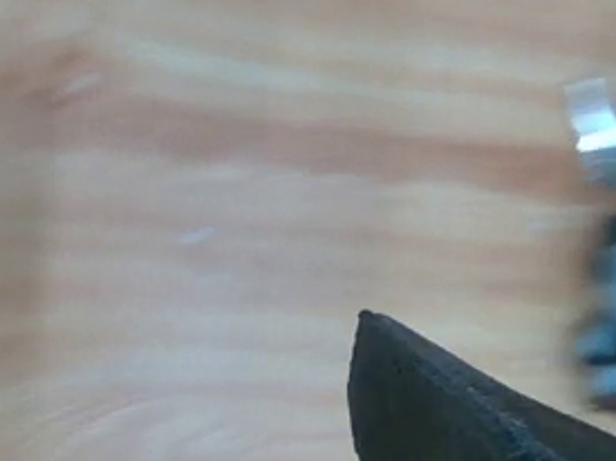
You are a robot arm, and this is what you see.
[request] How far is the spot at (23, 124) from me, looking through this camera? Round it.
[reply] Approx. 10in.
[request] Could you tell me how far apart the spot at (592, 27) and the spot at (23, 124) really are? Round it.
[reply] Approx. 7in.
[request] How far does the spot at (63, 25) lie from the point of view of this shot? Round it.
[reply] Approx. 10in.
[request] What's the distance to the spot at (449, 274) from the camera position? Round it.
[reply] Approx. 12in.
[request] camera to the spot at (263, 383) distance pls
Round it.
[reply] Approx. 11in.
[request] Would you say the spot at (592, 27) sits under 25in away from the camera?
[reply] Yes.
[request] The spot at (63, 25) to the spot at (449, 274), how far? Round it.
[reply] Approx. 5in.
[request] Range to the spot at (117, 110)? Round it.
[reply] Approx. 10in.
